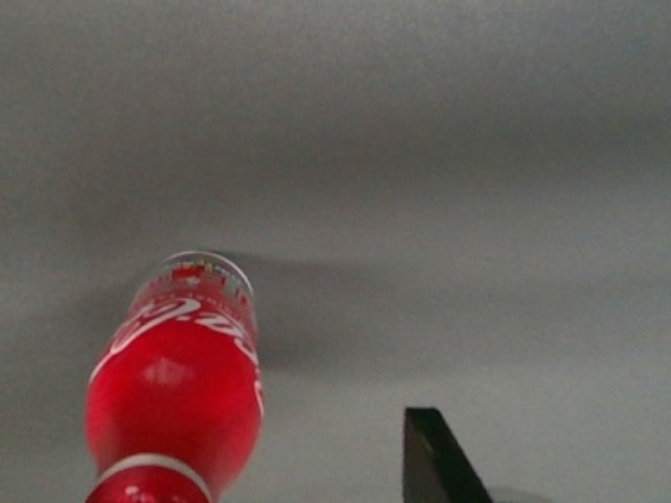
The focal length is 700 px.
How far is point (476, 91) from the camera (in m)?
0.295
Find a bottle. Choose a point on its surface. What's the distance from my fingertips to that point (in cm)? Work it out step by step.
Where the fingertips would meet: pixel (190, 421), depth ~ 15.5 cm
Bottle: pixel (176, 388), depth ~ 16.6 cm
Forward = object depth - fingertip depth = 16.6 - 15.5 = 1.1 cm
Right of the fingertips ~ -0.4 cm
Down from the fingertips ~ -0.4 cm
Distance = sqrt(forward**2 + right**2 + down**2) = sqrt(1.1**2 + (-0.4)**2 + (-0.4)**2) = 1.2 cm
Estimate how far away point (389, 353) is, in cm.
31.0
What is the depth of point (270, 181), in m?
0.301
